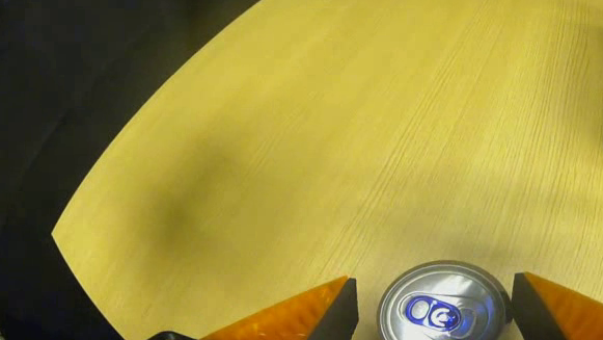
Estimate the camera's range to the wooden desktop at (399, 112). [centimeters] Roughly 27.9 cm.
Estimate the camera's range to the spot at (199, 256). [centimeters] Roughly 29.1 cm.
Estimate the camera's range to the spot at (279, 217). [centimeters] Roughly 27.5 cm.
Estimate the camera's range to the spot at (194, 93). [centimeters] Roughly 41.6 cm.
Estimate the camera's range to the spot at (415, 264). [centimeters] Roughly 21.3 cm.
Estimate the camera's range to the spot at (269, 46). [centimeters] Roughly 40.6 cm.
